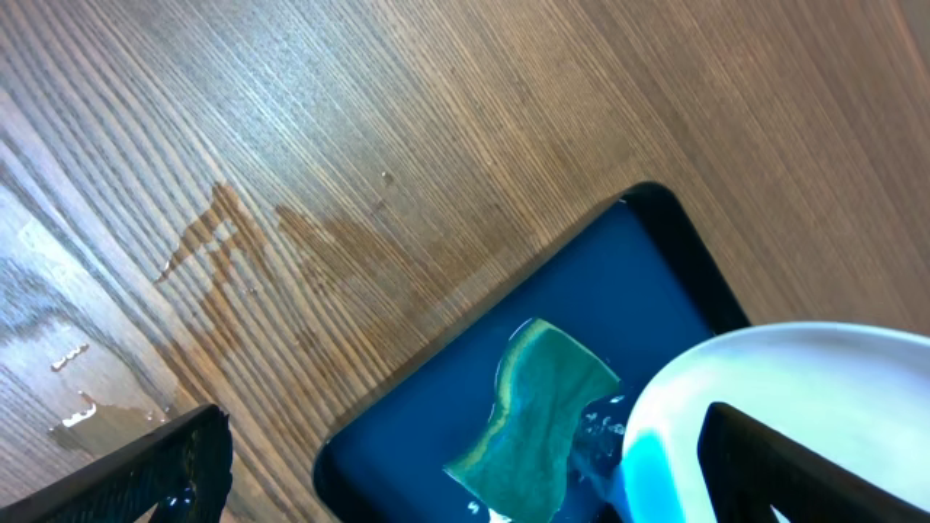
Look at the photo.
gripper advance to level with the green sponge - 6.1 inches
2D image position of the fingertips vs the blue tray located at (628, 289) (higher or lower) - lower
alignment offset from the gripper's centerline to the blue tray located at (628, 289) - right 4.5 inches, then down 3.5 inches
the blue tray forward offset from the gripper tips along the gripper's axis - 8.4 inches
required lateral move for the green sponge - right
